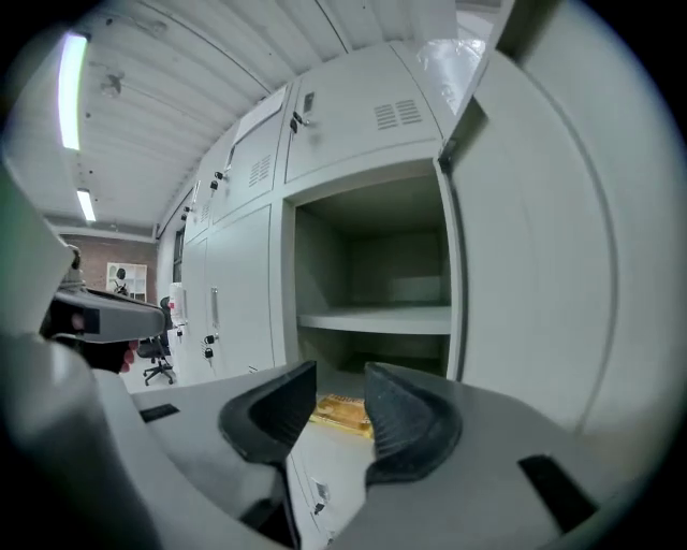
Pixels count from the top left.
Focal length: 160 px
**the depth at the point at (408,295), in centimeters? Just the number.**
53.8

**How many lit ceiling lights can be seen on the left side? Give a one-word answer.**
Two

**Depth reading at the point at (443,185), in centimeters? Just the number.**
15.6

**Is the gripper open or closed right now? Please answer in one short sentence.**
The gripper is partly open, with a gap between its two black fingertips.

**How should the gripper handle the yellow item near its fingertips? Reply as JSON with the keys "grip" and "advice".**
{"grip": "gentle", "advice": "Hold it lightly by its sides and avoid squeezing hard, in case it gets crushed."}

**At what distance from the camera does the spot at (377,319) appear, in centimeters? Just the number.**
24.5

